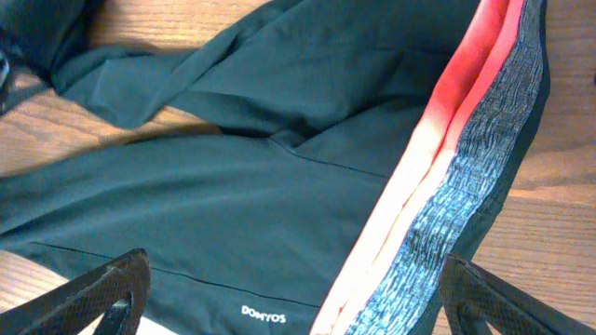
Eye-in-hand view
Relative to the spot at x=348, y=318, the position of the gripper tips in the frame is higher.
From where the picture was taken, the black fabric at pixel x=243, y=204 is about 25.8 centimeters away.
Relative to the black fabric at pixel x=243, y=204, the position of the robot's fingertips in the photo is lower.
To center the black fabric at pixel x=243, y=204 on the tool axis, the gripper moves 4.5 centimeters to the left and 6.6 centimeters down.
